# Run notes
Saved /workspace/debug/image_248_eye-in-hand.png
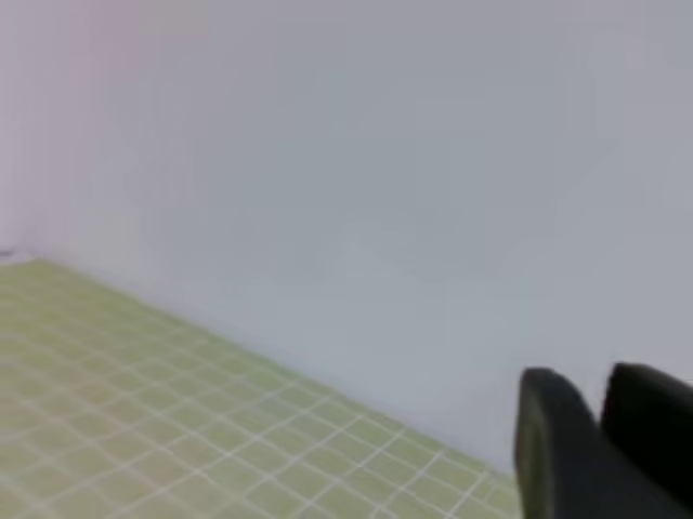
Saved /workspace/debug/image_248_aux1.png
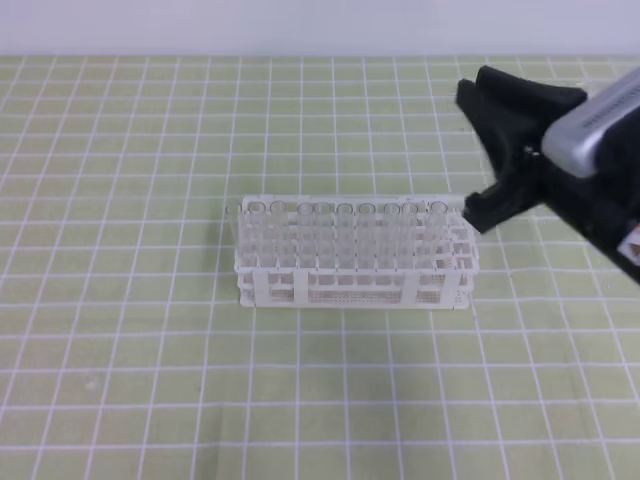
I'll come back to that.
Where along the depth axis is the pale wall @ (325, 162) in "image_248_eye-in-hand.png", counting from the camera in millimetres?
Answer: 717 millimetres
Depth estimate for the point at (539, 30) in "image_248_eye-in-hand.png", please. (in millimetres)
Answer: 569 millimetres
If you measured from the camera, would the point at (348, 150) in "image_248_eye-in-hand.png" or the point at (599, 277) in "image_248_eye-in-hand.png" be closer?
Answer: The point at (599, 277) in "image_248_eye-in-hand.png"
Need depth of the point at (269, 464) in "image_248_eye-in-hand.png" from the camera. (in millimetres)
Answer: 601 millimetres
